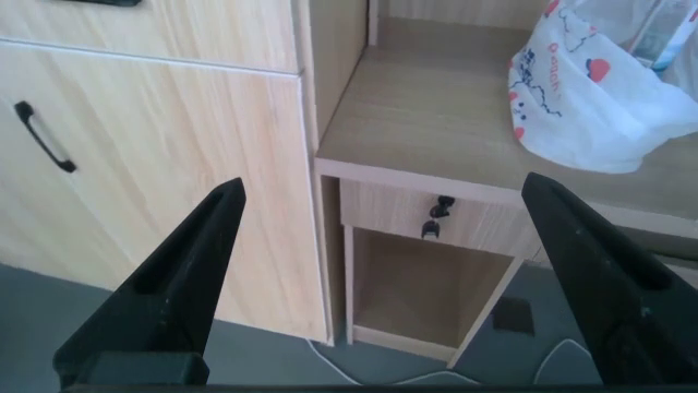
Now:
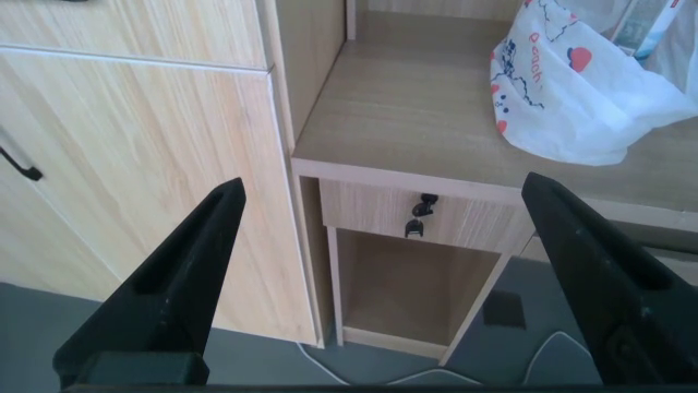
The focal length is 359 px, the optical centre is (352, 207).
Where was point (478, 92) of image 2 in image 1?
[496, 99]
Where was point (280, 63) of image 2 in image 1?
[310, 67]
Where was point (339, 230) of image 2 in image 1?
[356, 230]
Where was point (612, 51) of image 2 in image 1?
[630, 63]
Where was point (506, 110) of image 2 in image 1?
[524, 117]
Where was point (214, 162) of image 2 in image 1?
[240, 159]
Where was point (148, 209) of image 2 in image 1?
[173, 203]
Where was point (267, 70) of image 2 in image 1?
[298, 74]
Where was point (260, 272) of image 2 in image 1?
[276, 268]
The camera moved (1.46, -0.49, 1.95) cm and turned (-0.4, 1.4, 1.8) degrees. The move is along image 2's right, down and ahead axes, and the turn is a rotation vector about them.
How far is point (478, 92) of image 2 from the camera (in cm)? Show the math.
In image 1: (496, 99)
Lens distortion: small
Corrected for the turn = (496, 99) rotated by (0.4, -1.4, -1.8) degrees = (483, 93)
Parallax in x = 483 - 478 = 5 px, too small to triangulate
Depth by eye ~ 54.5 cm
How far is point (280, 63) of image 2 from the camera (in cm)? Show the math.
In image 1: (310, 67)
Lens distortion: small
Corrected for the turn = (310, 67) rotated by (0.4, -1.4, -1.8) degrees = (297, 65)
Parallax in x = 297 - 280 = 17 px
Pixels from centre = 297 - 352 = -55 px
Depth = (focal length * move right - pixels from centre * move ahead) / parallax = (359 * 1.46 - (-55) * 1.95) / 17 = (524.14 - (-107.25)) / 17 = 631.39 / 17 = 37.1 cm
